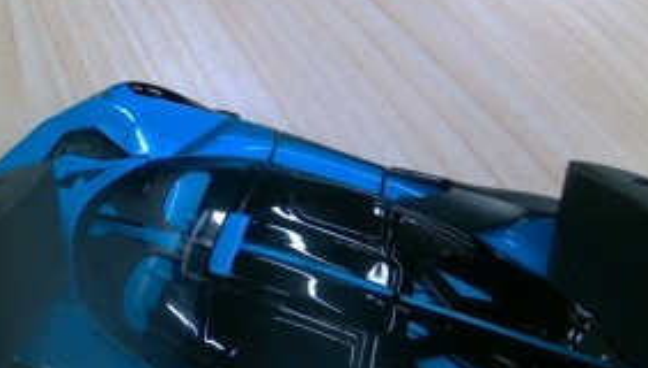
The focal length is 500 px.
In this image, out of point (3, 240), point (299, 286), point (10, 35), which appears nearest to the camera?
point (3, 240)

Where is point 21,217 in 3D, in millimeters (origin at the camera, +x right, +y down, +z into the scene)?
(-43, 5, 67)

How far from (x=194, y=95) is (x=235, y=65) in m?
0.016

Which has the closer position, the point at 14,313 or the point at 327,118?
the point at 14,313

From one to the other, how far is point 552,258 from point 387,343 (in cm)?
3.1

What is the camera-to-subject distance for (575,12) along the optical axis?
170 mm

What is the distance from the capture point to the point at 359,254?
89 millimetres

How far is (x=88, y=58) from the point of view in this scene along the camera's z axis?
0.140 meters

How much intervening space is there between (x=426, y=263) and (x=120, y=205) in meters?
0.058

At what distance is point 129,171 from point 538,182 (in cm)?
10.4

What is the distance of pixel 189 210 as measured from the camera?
0.313 feet

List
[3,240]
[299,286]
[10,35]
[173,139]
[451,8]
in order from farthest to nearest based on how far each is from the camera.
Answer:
[451,8] → [10,35] → [173,139] → [299,286] → [3,240]

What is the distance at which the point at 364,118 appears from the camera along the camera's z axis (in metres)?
0.142

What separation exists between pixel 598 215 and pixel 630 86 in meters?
0.098

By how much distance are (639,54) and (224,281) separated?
0.150 m

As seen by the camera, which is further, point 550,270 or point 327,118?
point 327,118

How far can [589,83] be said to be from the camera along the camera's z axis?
15.7 centimetres

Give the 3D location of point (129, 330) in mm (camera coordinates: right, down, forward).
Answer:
(-32, 24, 80)

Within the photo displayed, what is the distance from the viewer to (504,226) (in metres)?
0.092

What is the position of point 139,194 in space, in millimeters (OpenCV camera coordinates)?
(-37, 2, 97)

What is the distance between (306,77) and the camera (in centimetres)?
14.6

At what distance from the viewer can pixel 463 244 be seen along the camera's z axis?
0.095m

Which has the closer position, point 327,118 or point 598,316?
point 598,316
